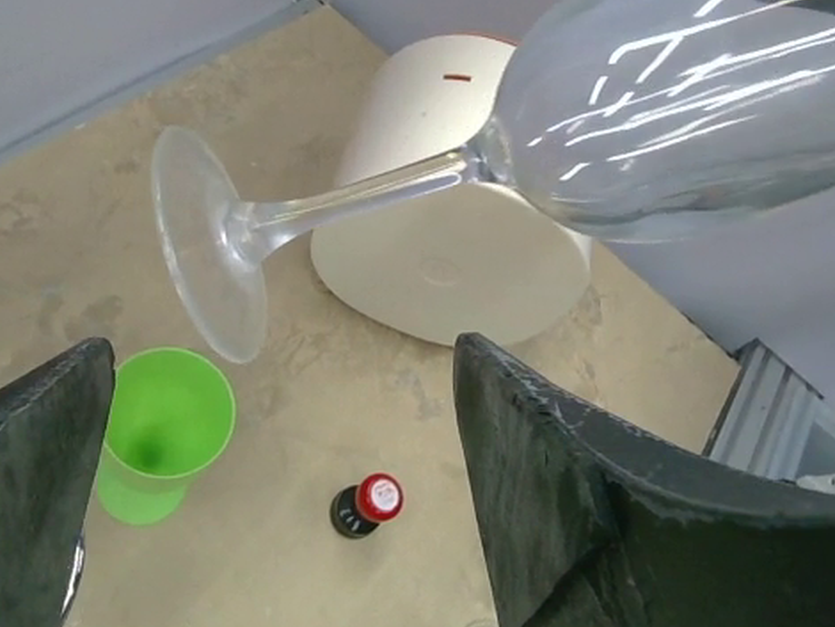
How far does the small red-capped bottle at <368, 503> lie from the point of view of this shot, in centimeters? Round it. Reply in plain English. The estimated depth of the small red-capped bottle at <368, 503> from the camera is 53 cm.
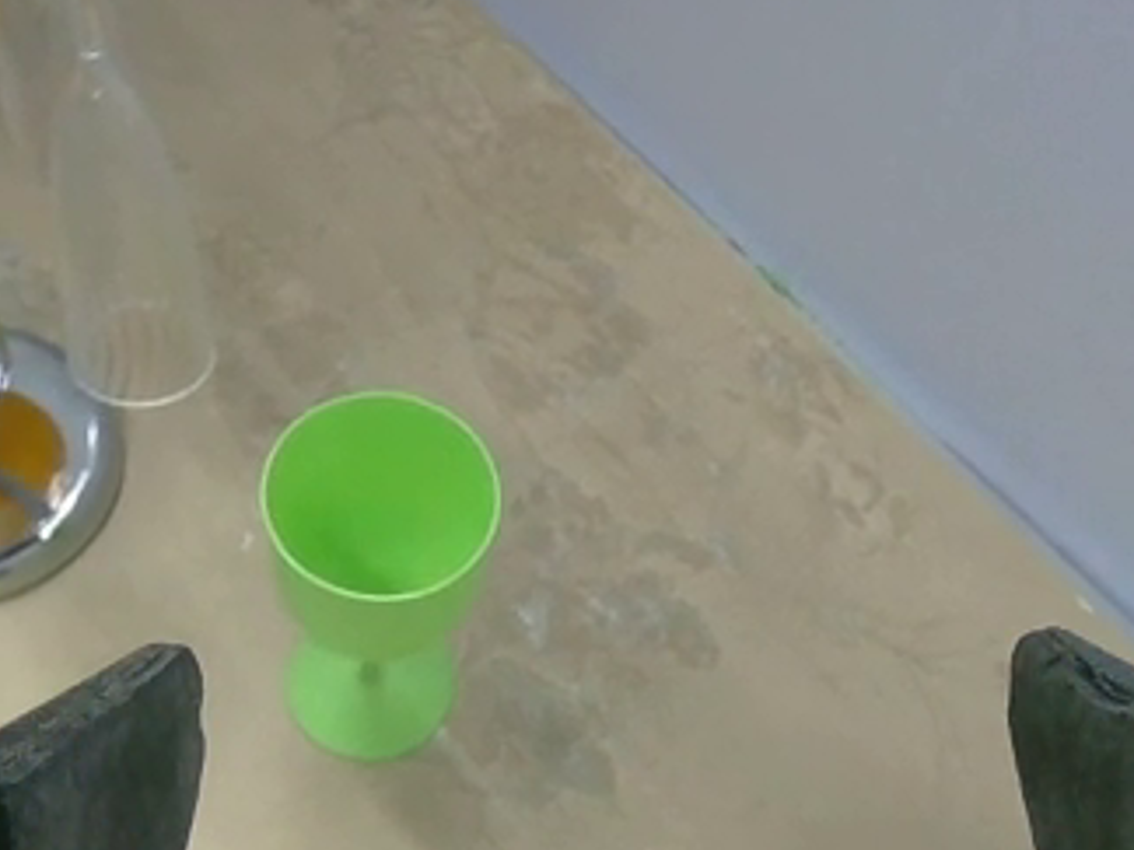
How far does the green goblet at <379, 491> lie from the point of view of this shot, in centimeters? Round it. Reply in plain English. The estimated depth of the green goblet at <379, 491> from the camera is 53 cm.
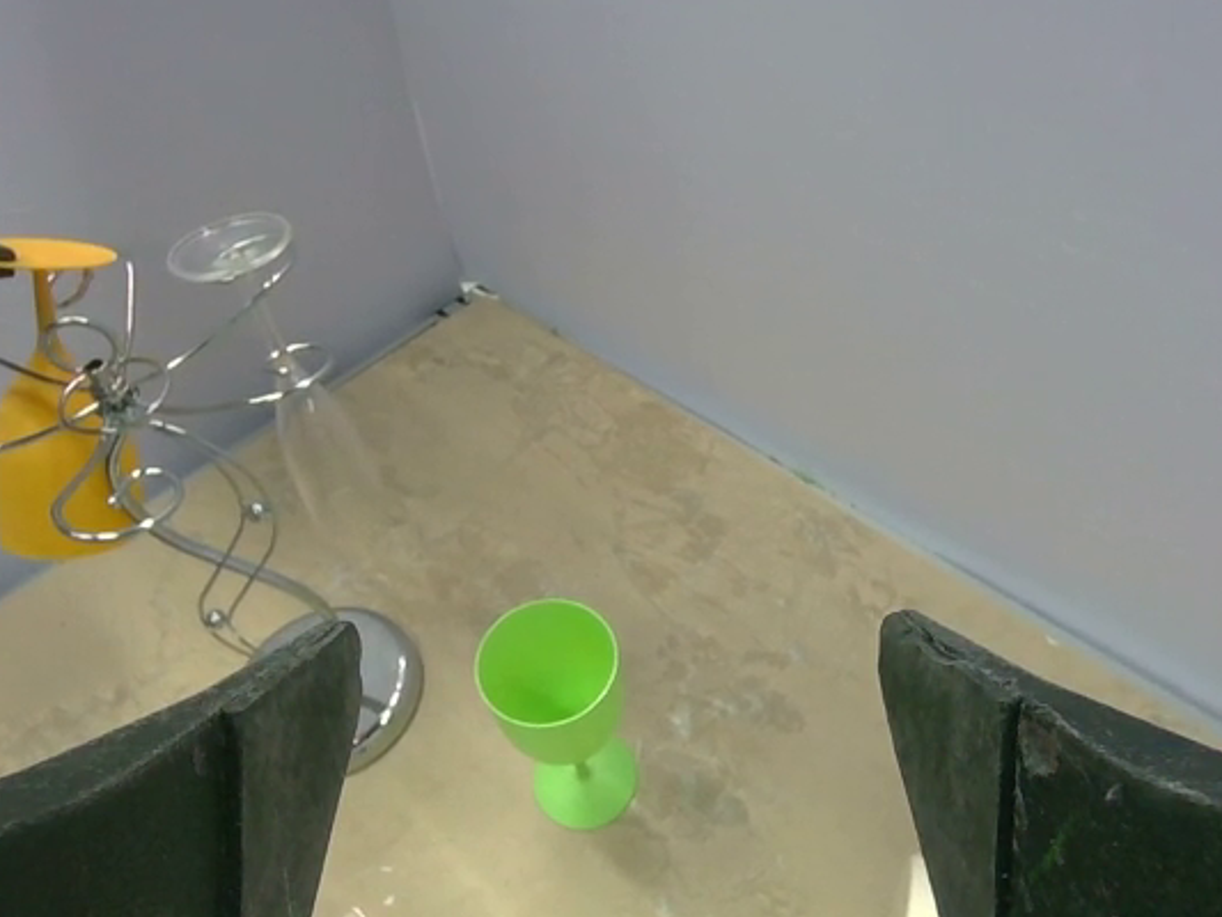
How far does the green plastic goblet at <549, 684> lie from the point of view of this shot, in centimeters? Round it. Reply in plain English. The estimated depth of the green plastic goblet at <549, 684> from the camera is 57 cm.
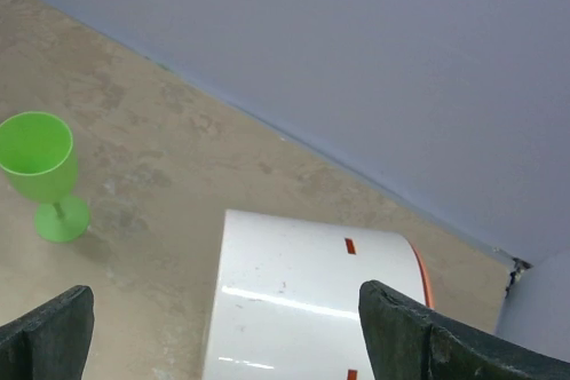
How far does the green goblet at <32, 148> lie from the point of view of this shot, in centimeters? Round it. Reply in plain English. The estimated depth of the green goblet at <32, 148> from the camera is 52 cm.
